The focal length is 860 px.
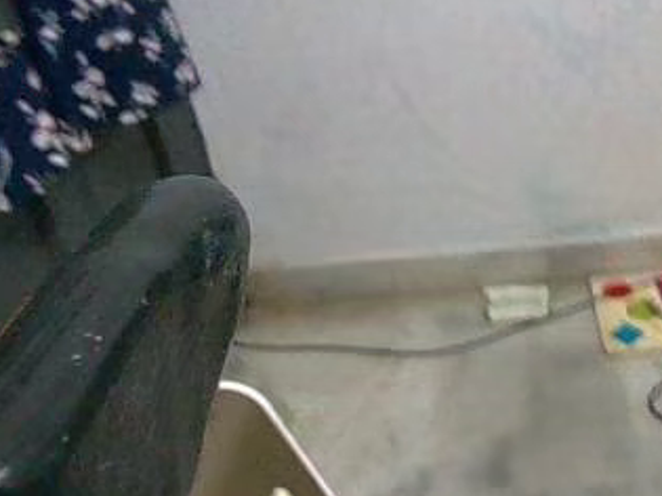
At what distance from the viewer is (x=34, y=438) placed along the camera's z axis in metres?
0.061

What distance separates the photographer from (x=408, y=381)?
50.89 inches

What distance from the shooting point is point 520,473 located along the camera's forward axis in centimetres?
109.8

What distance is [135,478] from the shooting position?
0.241ft

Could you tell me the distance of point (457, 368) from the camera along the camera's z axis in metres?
1.290

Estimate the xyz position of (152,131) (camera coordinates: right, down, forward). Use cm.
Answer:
(-25.3, -17.0, 126.4)

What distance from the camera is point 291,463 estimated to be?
32.9 centimetres

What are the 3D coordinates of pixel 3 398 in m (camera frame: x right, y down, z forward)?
(-0.022, 0.010, 0.063)

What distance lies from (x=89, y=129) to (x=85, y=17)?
125mm

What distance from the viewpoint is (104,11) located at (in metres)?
1.001

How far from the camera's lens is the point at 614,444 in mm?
1099

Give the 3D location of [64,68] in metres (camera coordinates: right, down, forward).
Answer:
(-0.287, -0.198, 0.968)

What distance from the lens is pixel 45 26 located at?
0.940 metres
